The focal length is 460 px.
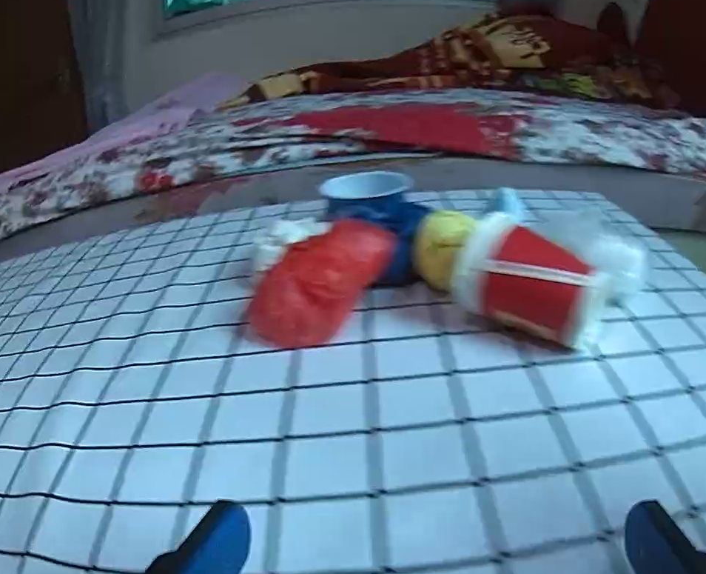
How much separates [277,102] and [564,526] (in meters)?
1.172

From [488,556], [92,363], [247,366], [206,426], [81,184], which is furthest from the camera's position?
[81,184]

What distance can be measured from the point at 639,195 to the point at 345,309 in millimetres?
566

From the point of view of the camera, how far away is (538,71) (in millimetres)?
1236

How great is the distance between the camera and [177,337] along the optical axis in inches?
12.43

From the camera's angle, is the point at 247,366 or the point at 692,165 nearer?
the point at 247,366

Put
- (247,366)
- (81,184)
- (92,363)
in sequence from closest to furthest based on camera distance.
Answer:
1. (247,366)
2. (92,363)
3. (81,184)

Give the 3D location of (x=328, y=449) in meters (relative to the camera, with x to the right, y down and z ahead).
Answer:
(-0.013, 0.076, 0.205)

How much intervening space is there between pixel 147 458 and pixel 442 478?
0.154 meters

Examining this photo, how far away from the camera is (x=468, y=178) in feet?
1.959

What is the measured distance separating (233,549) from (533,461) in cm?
14.1

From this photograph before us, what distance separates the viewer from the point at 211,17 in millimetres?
1764

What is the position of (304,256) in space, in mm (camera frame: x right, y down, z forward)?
(-30, -19, 283)

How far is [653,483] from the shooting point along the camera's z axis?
154mm

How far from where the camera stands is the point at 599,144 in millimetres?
577

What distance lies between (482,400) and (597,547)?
9.9 cm

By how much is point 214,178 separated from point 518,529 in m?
0.585

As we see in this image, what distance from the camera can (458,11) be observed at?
1746mm

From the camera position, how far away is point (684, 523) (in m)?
0.131

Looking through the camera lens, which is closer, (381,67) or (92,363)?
(92,363)

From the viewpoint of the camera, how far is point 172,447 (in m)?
0.218

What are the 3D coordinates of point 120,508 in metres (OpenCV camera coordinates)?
(-0.120, 0.100, 0.183)

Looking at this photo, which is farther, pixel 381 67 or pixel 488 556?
pixel 381 67
